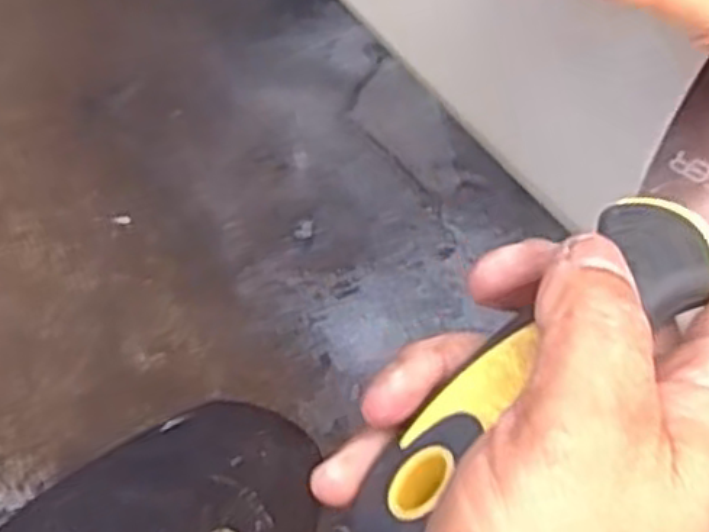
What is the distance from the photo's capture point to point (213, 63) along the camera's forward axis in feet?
4.393

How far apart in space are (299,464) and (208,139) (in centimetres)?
69.2

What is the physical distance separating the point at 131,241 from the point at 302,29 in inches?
16.95

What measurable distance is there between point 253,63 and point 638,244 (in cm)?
114.3

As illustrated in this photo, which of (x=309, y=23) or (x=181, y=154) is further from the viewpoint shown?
(x=309, y=23)

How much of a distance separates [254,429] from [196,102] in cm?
76.3

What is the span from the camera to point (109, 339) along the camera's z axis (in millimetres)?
1019

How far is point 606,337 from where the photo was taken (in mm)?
198

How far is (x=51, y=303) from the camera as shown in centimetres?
105.6

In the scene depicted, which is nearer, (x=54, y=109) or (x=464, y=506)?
(x=464, y=506)

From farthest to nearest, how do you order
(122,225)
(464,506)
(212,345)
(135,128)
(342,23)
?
(342,23), (135,128), (122,225), (212,345), (464,506)

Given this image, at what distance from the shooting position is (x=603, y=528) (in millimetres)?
180

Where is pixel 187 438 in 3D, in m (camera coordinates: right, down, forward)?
(-0.098, 0.101, 0.582)

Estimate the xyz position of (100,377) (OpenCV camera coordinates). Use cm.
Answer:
(-25.0, 11.1, 98.5)

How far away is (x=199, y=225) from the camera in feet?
3.690

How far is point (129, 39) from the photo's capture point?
1.376m

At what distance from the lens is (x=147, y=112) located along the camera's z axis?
127.8 cm

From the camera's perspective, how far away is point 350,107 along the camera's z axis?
1.253 m

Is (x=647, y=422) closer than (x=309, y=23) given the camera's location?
Yes

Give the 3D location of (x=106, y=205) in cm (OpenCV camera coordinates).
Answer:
(-28.3, -6.9, 115.8)

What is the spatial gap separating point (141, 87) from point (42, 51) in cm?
16.1

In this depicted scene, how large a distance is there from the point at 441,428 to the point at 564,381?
40 mm

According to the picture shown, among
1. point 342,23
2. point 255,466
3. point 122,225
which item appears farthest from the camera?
point 342,23
